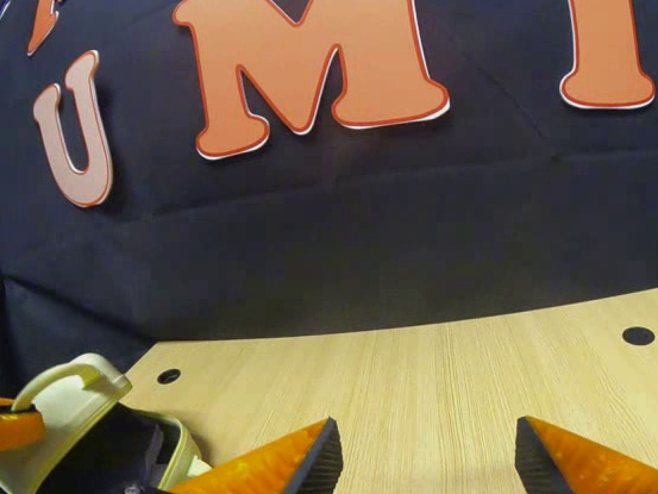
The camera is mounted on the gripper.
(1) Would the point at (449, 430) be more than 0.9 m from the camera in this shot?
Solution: No
